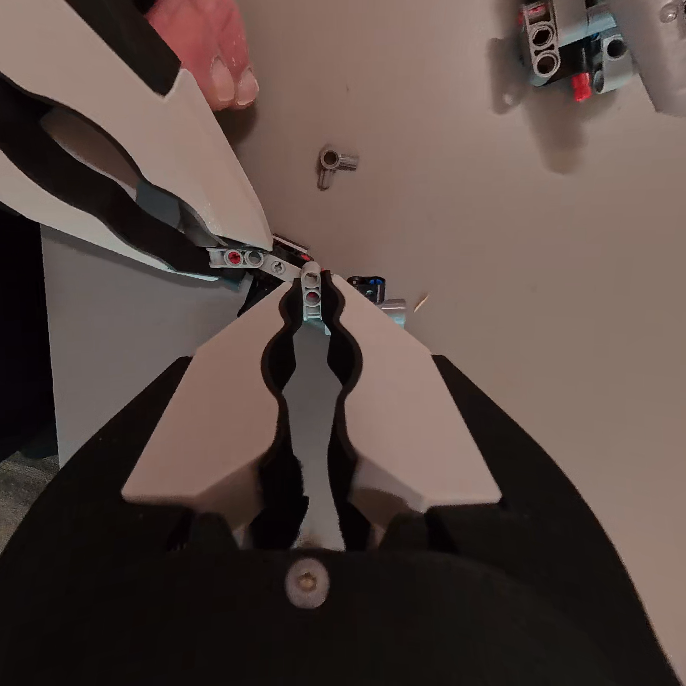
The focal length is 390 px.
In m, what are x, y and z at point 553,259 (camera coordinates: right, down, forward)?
(0.081, -0.035, 0.158)

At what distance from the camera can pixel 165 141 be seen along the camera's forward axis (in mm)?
89

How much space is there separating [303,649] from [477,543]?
0.03 meters

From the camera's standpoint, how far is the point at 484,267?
16.1cm

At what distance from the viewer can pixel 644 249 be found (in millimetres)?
153

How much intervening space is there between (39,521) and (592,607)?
0.263ft

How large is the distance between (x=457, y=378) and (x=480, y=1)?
5.14 inches

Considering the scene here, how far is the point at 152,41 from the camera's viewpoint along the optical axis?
7.5 centimetres

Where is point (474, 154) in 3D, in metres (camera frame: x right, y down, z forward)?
(0.048, -0.072, 0.145)

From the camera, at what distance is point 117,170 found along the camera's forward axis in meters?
0.13

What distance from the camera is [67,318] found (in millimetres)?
190

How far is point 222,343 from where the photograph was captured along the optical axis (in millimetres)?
96

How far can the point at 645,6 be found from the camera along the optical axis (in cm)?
9.8

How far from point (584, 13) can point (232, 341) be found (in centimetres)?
13.8

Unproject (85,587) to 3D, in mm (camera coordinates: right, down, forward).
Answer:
(-35, 33, 52)

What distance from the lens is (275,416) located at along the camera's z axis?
78 millimetres

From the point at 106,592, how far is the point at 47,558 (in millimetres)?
14

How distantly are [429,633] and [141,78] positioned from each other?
0.359 feet
